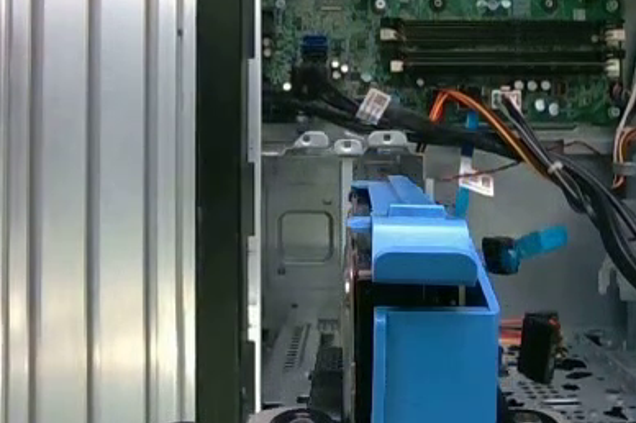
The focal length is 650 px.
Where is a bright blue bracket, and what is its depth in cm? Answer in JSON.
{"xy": [435, 363], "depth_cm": 10.6}
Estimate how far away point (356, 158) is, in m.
0.295
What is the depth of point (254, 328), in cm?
27.9
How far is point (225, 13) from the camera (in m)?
0.275
